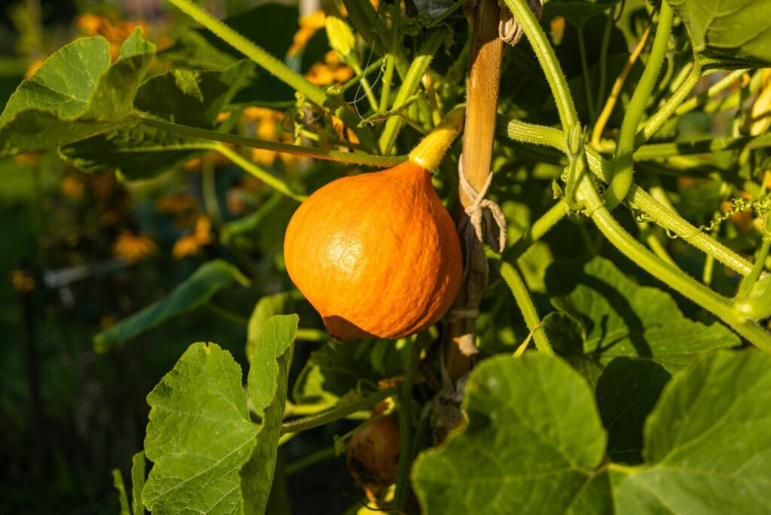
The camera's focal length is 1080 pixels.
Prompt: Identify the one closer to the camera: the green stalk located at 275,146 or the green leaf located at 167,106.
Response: the green stalk

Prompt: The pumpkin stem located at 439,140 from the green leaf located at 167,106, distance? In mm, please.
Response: around 309 mm

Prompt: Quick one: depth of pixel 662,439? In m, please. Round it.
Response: around 0.76 m

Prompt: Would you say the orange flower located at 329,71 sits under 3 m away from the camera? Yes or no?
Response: yes

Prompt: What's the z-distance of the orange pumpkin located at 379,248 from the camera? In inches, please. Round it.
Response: around 35 in

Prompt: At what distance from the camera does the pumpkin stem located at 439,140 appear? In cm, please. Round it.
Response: around 97 cm

